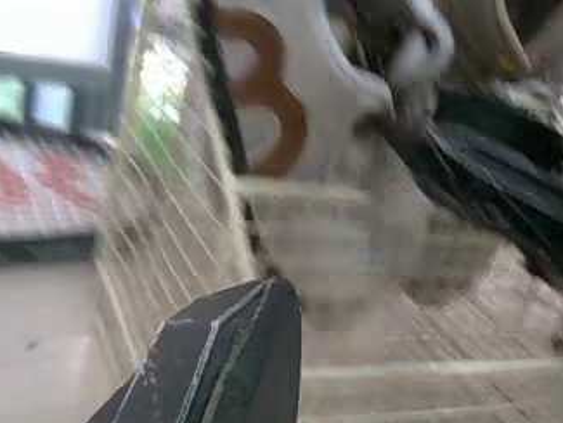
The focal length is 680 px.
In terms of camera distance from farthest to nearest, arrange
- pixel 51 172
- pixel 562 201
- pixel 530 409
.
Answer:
pixel 51 172 → pixel 530 409 → pixel 562 201

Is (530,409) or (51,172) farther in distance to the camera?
(51,172)

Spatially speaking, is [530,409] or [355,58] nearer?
[355,58]

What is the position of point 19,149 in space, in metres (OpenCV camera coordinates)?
(-0.202, -0.048, 0.579)

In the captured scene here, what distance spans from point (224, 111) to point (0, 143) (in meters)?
0.394

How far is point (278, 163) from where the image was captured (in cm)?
23.8

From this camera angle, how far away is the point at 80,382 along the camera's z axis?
0.333 meters

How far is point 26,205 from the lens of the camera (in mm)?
484

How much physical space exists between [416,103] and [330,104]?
0.108 feet

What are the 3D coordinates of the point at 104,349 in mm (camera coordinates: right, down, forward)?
(-88, 70, 363)

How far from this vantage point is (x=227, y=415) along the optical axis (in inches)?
2.52

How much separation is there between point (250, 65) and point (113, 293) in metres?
0.157

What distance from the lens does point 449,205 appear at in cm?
23.0

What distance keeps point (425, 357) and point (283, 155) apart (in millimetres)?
240

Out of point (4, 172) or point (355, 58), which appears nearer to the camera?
point (355, 58)

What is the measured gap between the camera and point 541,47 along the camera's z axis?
33.7 cm

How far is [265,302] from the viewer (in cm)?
8.2

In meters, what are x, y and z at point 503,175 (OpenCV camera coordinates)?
(0.074, -0.012, 0.221)

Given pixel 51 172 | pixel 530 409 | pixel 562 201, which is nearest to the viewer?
pixel 562 201

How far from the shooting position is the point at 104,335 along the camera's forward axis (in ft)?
1.211

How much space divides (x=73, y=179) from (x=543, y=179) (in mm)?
410

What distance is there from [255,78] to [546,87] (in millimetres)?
186

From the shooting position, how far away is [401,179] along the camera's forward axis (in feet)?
0.822
